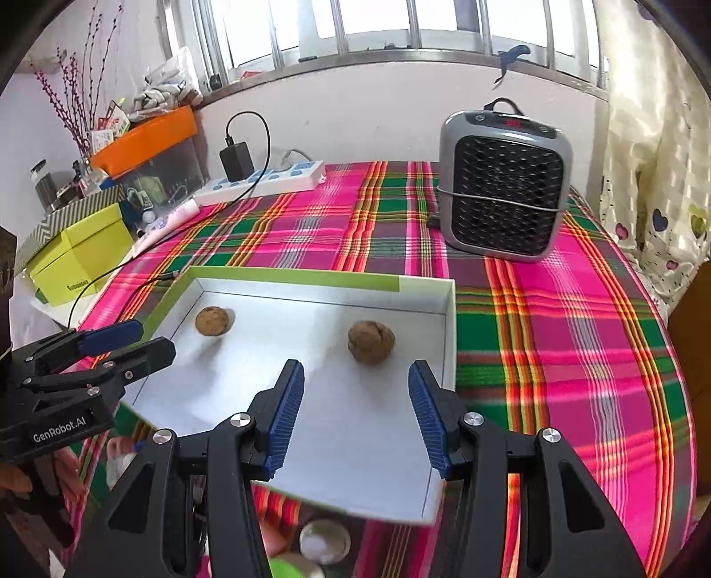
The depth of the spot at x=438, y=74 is 0.362 m.
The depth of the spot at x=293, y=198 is 0.382 m.
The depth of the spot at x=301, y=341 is 0.199 m.
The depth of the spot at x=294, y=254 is 0.277 m.
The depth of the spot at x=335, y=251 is 0.273 m.
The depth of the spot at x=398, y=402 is 0.157 m.
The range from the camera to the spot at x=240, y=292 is 0.239 m.
